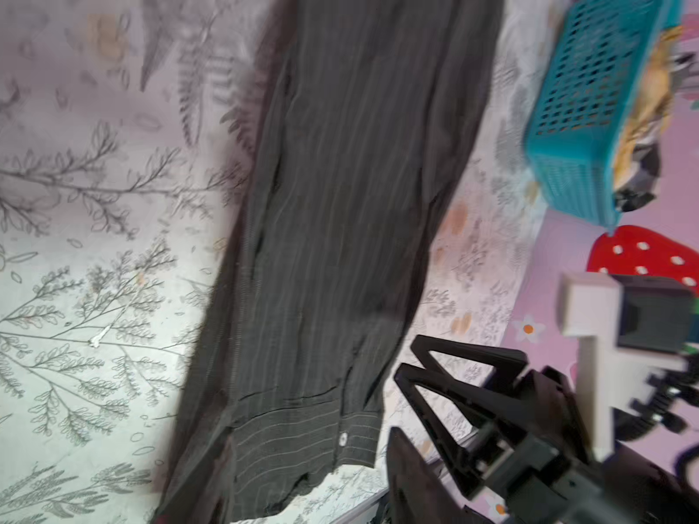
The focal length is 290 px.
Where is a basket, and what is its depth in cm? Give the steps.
Position in the image: (611, 29)
Endpoints: (543, 84), (630, 110)
Span in pixels = √((630 − 543)² + (110 − 84)²) = 91 px
True span ≈ 11.4 cm
Depth = focal length × true span ÷ span in pixels = 290 × 11.4 ÷ 91 = 36.3 cm
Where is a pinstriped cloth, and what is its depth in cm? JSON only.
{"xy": [382, 93], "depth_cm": 20.7}
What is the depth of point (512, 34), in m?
0.326
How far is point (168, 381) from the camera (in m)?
0.173
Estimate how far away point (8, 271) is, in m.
0.118
